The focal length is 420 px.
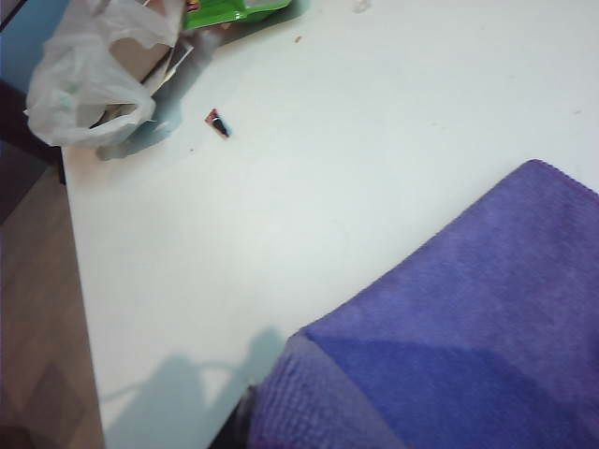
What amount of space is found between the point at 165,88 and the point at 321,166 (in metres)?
0.317

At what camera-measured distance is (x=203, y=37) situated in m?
0.543

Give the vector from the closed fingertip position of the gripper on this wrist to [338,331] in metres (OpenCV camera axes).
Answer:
(0.027, 0.022, 0.135)

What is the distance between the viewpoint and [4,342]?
232.8 cm

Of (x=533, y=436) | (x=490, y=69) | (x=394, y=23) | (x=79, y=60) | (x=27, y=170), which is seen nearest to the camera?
(x=533, y=436)

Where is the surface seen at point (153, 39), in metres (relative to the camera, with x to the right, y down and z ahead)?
(-0.167, -0.204, 0.474)

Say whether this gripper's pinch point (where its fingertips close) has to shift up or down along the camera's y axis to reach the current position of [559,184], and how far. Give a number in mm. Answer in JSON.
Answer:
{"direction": "up", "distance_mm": 56}

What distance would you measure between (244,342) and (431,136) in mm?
191

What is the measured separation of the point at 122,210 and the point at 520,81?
1.345 ft

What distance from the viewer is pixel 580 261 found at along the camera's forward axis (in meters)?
0.198

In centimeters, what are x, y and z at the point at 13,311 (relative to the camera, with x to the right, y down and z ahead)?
(-164.5, 50.2, 241.0)

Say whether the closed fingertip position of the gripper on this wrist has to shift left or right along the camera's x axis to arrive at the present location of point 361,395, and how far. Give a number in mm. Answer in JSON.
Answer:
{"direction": "right", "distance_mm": 37}

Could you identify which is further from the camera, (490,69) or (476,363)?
(490,69)

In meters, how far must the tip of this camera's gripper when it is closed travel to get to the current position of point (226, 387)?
0.217

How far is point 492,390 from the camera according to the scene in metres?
0.192

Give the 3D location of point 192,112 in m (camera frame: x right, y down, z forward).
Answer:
(-0.127, -0.125, 0.481)

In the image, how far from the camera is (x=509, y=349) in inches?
7.70

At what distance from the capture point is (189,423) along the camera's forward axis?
300 mm

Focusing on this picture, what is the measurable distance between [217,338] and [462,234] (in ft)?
0.629

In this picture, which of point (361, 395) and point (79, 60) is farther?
point (79, 60)

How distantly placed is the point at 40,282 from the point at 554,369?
8.861 ft

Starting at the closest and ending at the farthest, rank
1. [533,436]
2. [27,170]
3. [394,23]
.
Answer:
[533,436] → [394,23] → [27,170]

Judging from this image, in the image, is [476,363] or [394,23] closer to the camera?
[476,363]

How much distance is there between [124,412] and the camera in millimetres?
342

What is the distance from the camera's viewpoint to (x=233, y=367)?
298mm

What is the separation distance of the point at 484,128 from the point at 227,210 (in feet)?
0.705

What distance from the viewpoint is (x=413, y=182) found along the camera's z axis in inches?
10.85
